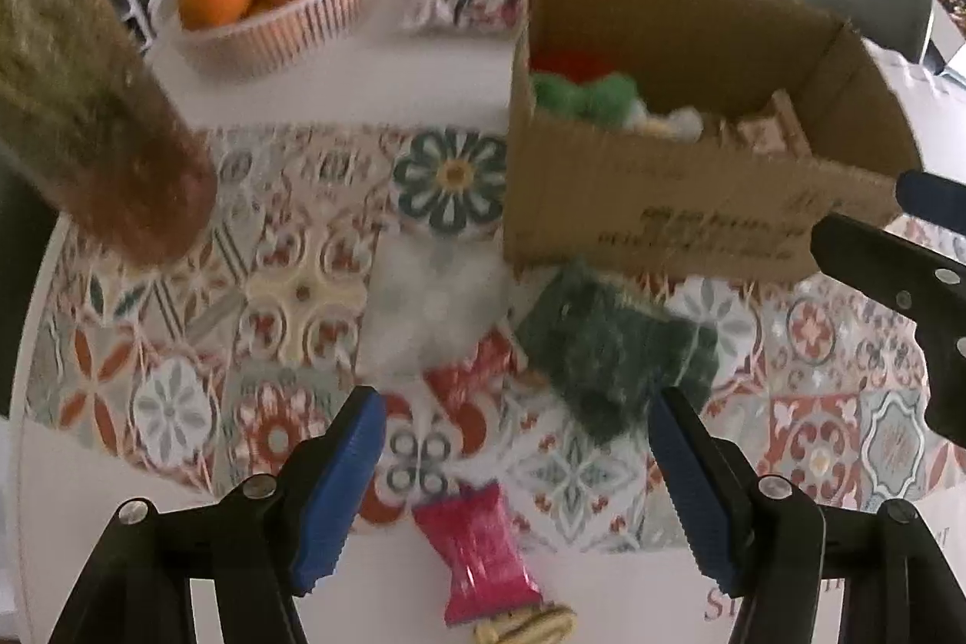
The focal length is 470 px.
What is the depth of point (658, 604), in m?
0.232
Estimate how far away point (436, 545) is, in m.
0.229
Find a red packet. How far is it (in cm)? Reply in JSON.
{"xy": [468, 526], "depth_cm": 23.0}
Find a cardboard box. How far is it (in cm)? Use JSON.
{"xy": [712, 44], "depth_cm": 28.0}
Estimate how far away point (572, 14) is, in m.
0.270
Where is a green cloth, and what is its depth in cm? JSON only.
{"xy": [609, 349], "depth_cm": 26.3}
